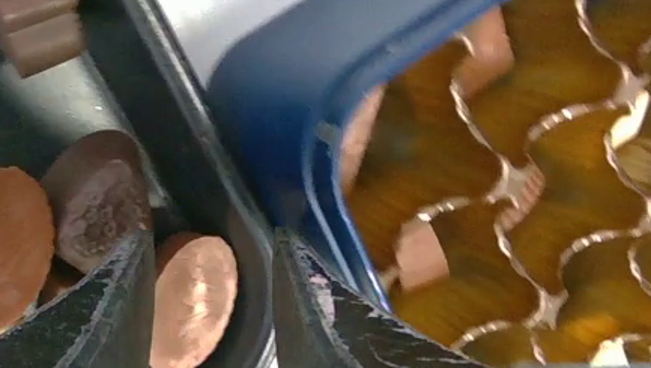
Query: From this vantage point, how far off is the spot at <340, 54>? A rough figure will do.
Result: 132 mm from the camera.
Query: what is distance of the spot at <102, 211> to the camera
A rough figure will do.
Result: Roughly 143 mm.
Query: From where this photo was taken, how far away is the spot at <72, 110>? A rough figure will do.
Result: Looks like 148 mm.
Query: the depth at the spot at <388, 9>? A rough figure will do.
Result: Roughly 141 mm from the viewpoint.
